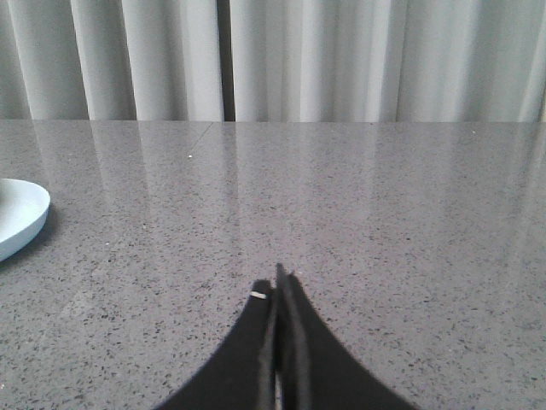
**How far is pixel 464,273 from where the picture was taken, in centimeters?**
29.5 cm.

**depth from camera for pixel 53,359
(in centimeters)**
22.5 cm.

**What's the straight distance from pixel 133,287 over to pixel 72,390, in centimeters?**
8.4 cm.

**Pick the farther one: pixel 133,287 or pixel 480,167.**
Pixel 480,167.

**How far into the scene is pixel 198,166, counting from the camera, in centimeters?**
51.3 cm.

**For this image, is the camera closer to pixel 72,390 or not, when compared with pixel 299,355?**
No.

**Not the pixel distance, the real one: how far is pixel 464,273 from pixel 299,355, in centimeters?**
25.6 cm.

